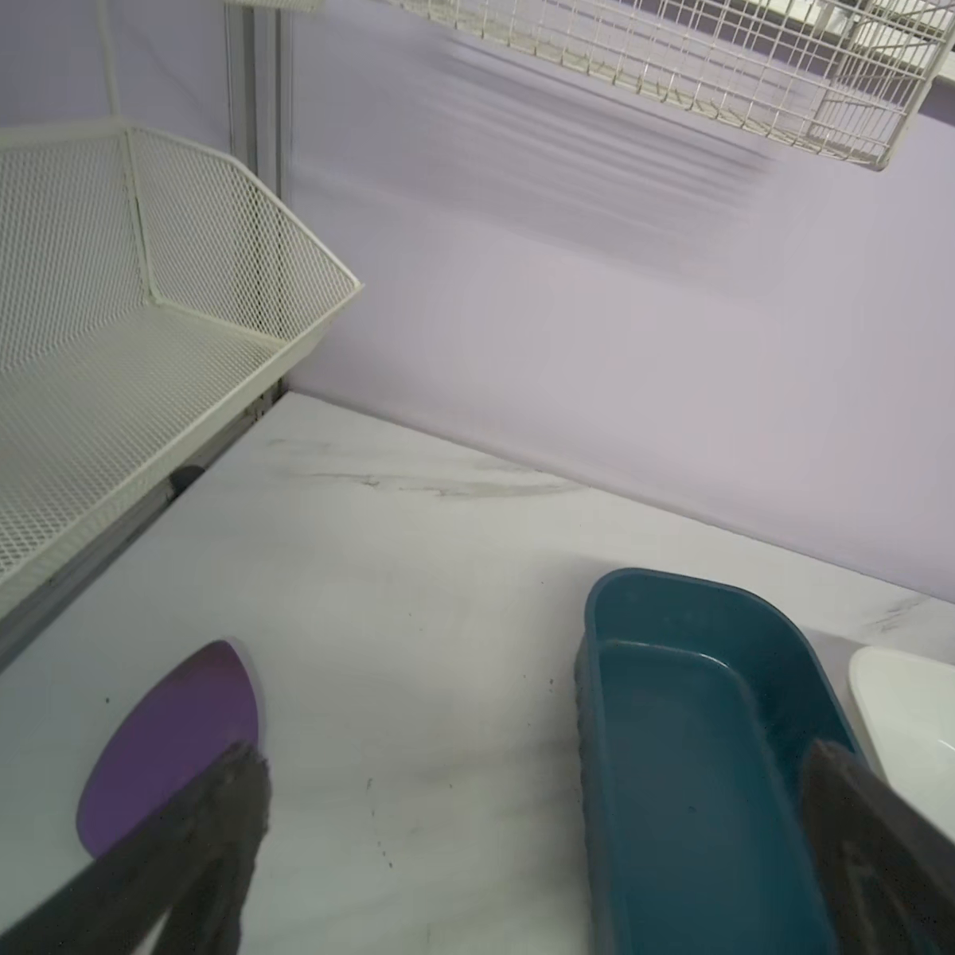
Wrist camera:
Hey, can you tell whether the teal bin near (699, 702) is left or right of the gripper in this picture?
right
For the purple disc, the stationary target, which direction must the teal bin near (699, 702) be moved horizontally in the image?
left
